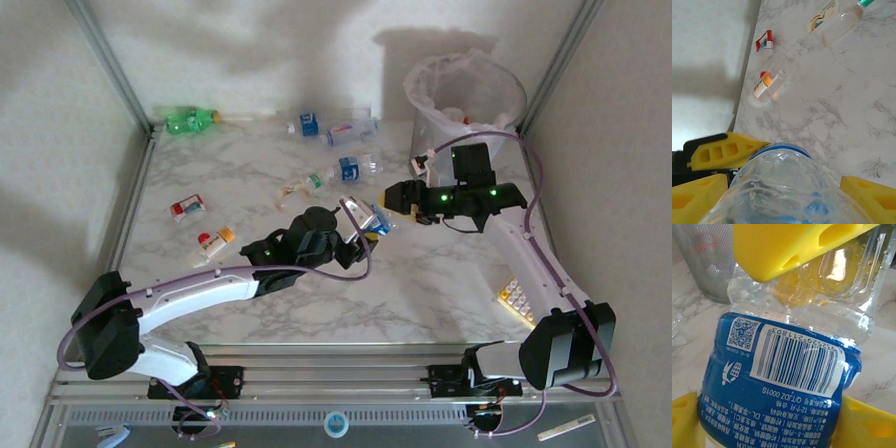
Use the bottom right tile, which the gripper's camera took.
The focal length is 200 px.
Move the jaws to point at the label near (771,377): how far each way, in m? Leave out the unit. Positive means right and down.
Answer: [0.001, -0.031]
